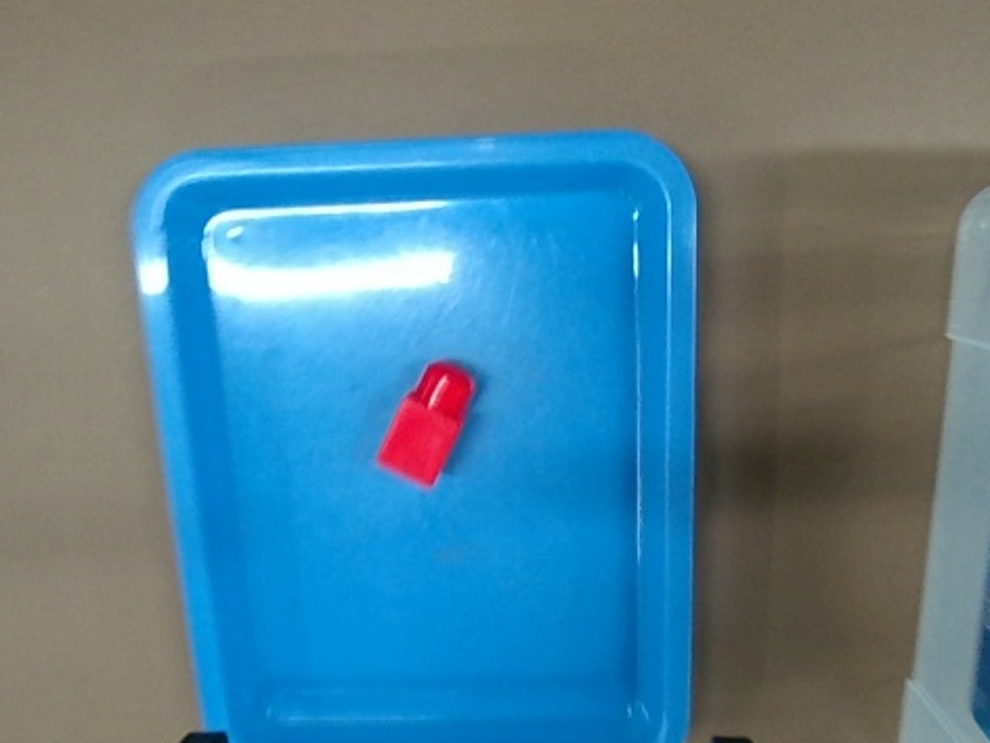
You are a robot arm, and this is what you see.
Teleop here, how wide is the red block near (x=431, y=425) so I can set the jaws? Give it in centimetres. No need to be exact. 3 centimetres
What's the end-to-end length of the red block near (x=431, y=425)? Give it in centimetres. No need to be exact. 6 centimetres
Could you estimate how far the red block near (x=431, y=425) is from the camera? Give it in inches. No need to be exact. 16 inches
